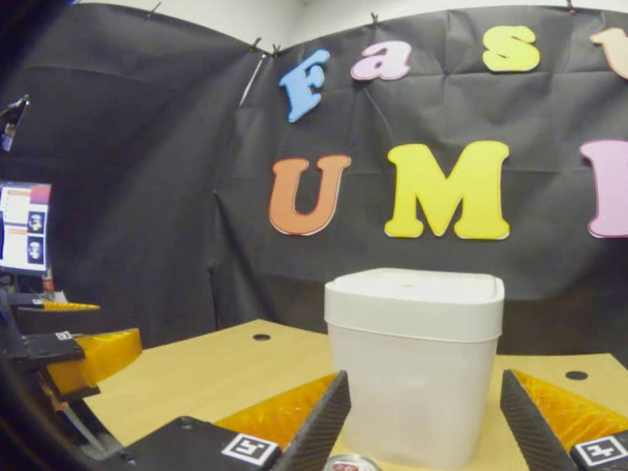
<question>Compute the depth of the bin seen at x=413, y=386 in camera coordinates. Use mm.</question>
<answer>About 273 millimeters.</answer>
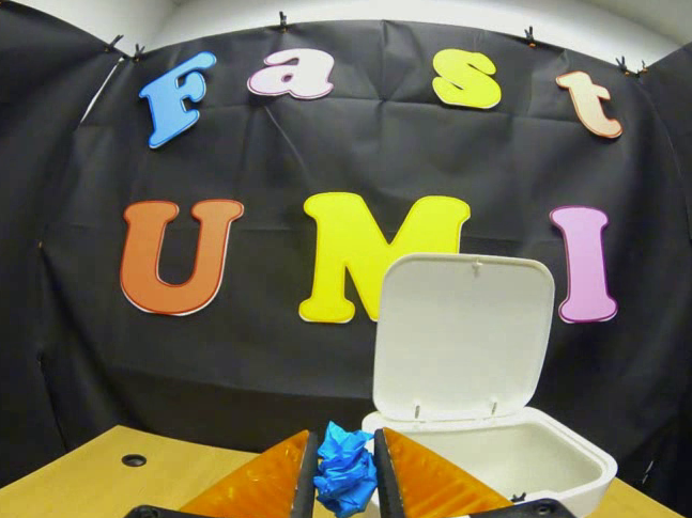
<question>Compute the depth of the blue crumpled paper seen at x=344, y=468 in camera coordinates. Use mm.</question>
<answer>About 100 millimeters.</answer>
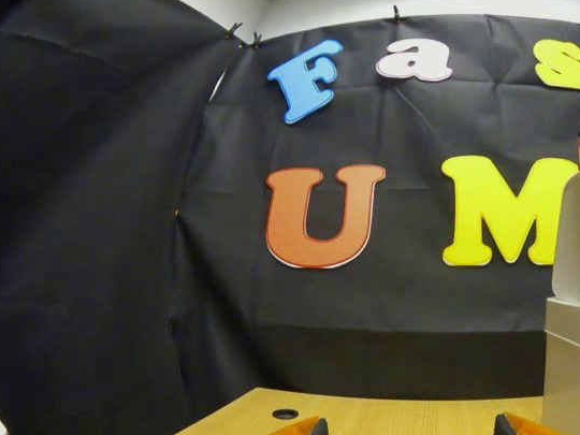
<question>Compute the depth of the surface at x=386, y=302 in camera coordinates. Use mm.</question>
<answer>About 694 millimeters.</answer>
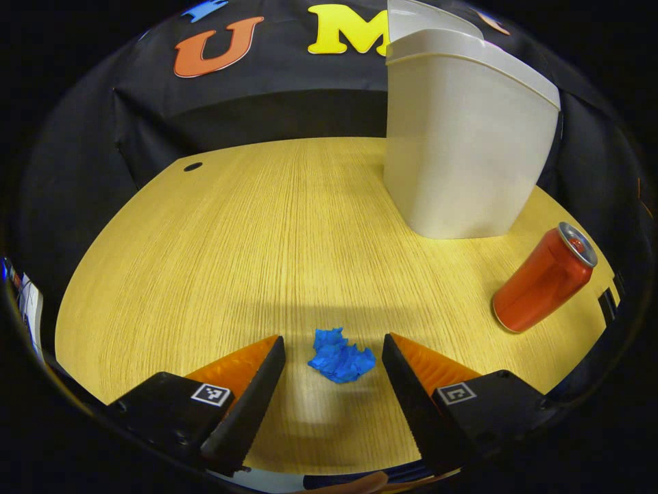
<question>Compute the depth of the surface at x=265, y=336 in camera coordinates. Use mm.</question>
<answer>About 150 millimeters.</answer>
